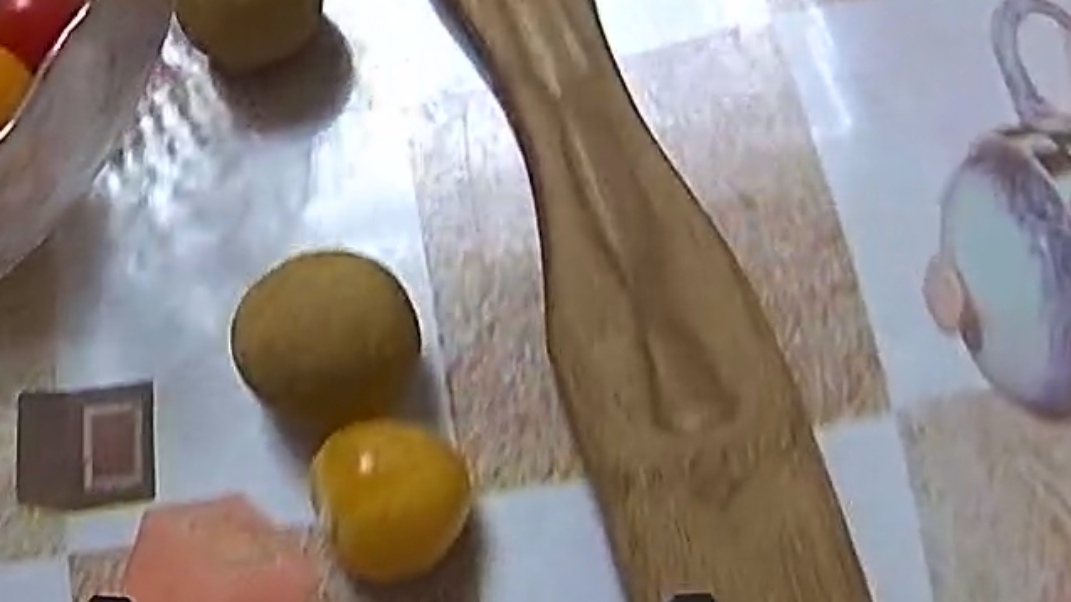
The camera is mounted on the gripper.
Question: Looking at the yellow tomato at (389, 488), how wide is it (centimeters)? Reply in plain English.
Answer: The yellow tomato at (389, 488) is approximately 2.0 cm in width.

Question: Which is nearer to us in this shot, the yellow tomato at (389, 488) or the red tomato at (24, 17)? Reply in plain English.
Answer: Comparing the yellow tomato at (389, 488) with the red tomato at (24, 17), the nearer to the camera is the yellow tomato.

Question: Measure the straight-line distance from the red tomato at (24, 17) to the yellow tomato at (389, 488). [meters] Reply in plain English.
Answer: The yellow tomato at (389, 488) lies at a distance from the red tomato at (24, 17) of about 0.101 m.

